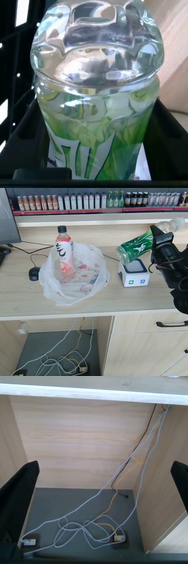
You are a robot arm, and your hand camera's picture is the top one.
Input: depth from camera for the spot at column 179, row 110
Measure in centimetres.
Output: 34.1 centimetres
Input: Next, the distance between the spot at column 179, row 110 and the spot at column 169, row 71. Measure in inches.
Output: 5.2 inches
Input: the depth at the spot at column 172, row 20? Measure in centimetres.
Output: 36.5 centimetres
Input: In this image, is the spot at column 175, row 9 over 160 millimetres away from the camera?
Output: yes
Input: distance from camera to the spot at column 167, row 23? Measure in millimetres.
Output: 370 millimetres
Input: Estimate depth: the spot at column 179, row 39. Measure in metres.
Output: 0.385 metres
